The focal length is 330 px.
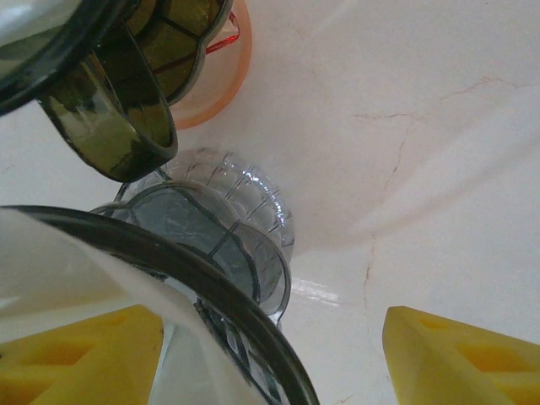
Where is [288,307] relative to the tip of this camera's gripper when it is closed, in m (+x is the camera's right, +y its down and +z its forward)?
(0.013, 0.042, 0.146)

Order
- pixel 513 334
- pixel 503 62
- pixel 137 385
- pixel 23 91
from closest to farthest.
pixel 23 91, pixel 137 385, pixel 503 62, pixel 513 334

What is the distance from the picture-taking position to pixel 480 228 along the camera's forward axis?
224 mm

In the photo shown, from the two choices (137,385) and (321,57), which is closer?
(137,385)

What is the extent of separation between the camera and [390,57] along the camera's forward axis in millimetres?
205

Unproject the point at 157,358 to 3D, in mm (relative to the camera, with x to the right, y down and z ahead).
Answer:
(-31, 43, 91)

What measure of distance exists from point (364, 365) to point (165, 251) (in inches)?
9.03

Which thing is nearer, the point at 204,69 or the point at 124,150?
the point at 124,150

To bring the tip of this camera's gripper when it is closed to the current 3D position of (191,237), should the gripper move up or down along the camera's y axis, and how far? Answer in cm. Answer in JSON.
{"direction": "up", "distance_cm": 2.0}

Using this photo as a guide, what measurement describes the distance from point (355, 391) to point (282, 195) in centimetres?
16.3

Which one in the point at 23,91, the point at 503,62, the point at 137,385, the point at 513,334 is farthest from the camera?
the point at 513,334

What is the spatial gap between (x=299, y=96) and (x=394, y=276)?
140 mm

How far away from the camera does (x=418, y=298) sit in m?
0.235

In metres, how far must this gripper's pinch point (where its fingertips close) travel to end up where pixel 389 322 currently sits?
0.032

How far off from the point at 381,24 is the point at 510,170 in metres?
0.126

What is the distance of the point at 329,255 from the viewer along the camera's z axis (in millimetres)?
232

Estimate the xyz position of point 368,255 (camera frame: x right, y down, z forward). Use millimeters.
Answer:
(70, 37, 230)

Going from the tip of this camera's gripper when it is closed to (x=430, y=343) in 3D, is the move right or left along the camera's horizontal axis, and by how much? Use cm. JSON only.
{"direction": "right", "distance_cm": 3.3}

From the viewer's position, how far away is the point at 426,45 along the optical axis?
0.203 m

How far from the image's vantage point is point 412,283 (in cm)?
23.4

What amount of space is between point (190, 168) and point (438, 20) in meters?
0.179

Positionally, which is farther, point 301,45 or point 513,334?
point 513,334

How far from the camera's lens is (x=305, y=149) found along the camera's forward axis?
218 millimetres

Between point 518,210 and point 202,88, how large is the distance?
0.223 meters

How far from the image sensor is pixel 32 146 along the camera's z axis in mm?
223

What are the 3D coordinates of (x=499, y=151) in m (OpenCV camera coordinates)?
(0.150, -0.033, 0.213)

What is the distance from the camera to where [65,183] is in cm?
22.8
